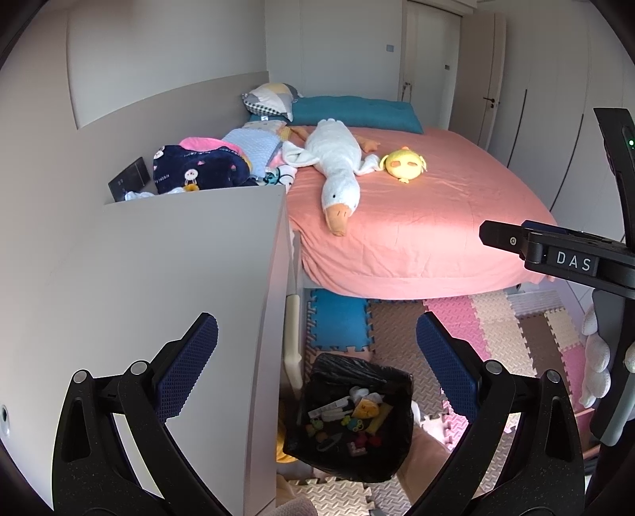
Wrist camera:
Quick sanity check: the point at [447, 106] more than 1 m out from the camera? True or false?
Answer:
True
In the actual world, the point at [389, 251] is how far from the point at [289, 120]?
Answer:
1.30 m
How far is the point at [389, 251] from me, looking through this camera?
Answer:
0.90 m
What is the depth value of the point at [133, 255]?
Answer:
0.30 m
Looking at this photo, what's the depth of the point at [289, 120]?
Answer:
1.62 m
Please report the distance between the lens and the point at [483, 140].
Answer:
2.07 m
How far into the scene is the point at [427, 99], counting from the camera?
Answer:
3.28 m
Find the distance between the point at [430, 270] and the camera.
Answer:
0.96 m
